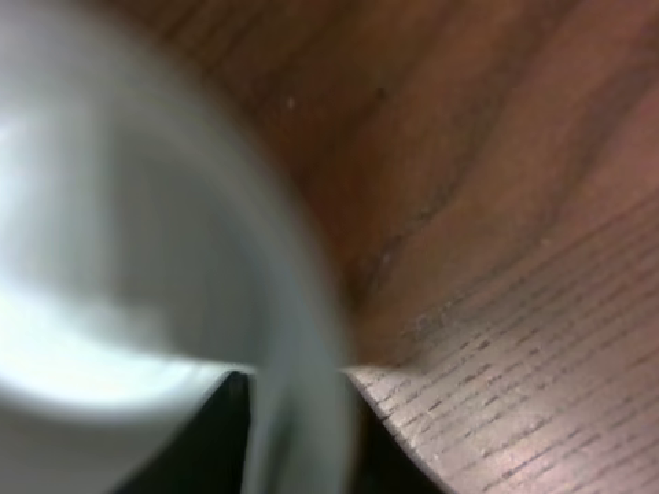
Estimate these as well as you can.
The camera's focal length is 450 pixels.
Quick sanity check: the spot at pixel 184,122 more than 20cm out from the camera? No
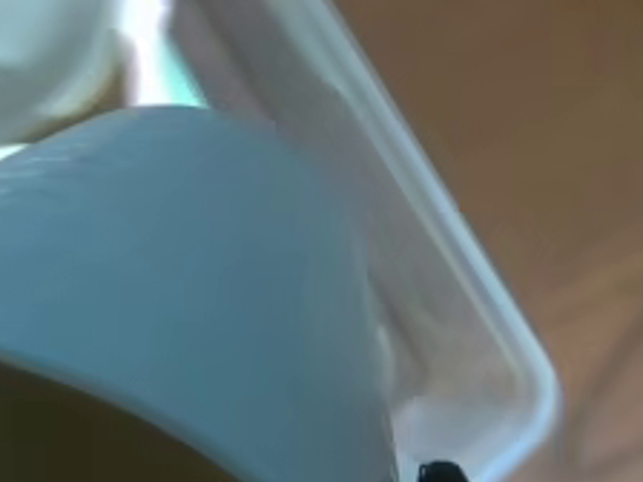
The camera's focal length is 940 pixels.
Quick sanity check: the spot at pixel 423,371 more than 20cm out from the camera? Yes
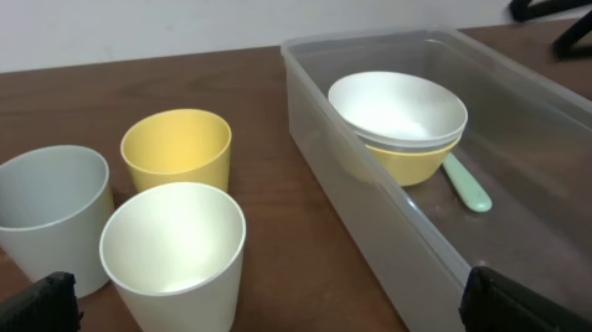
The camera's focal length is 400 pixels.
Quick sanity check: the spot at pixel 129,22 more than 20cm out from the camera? Yes
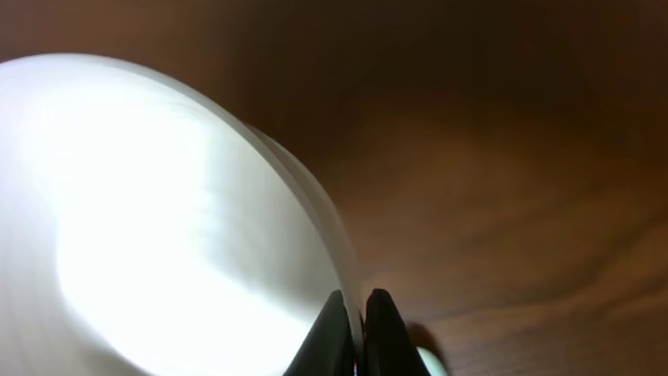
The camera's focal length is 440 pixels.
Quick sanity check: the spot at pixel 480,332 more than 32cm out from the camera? No
